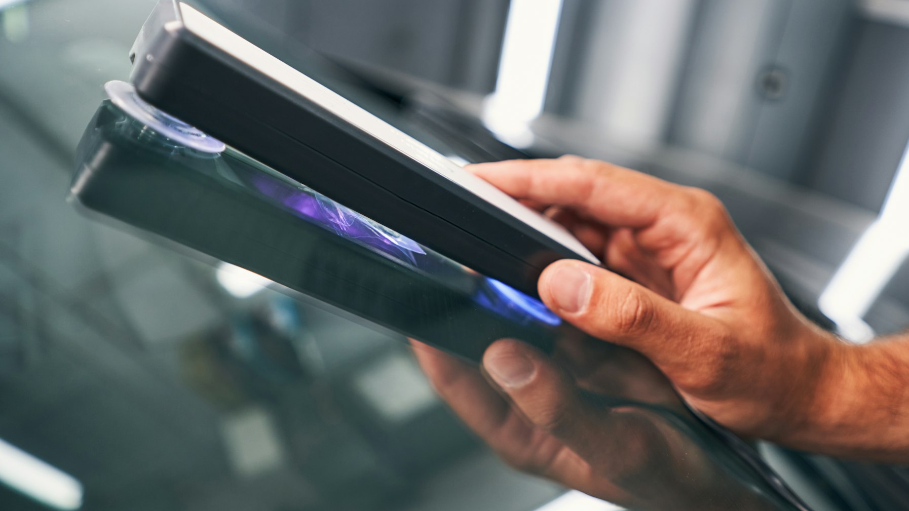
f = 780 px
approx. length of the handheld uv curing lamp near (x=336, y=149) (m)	0.18
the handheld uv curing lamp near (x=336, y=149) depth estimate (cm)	28
